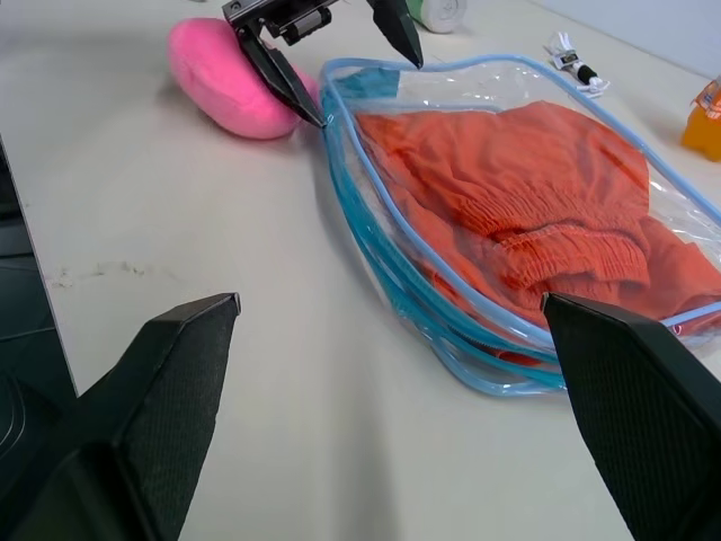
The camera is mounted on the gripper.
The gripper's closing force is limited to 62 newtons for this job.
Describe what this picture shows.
A robot's grippers are around a blue-trimmed clear pouch holding orange fabric on a pale table, with a few other small items nearby.
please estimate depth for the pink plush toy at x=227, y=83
about 26.5cm
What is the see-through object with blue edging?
It is a clear plastic pouch.
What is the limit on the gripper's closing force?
The closing force is limited to 62 newtons.
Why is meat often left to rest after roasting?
Resting helps the meat keep more of its juices when it is cut.
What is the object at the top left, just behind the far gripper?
It is a soft, rounded pink object that looks like a plush.
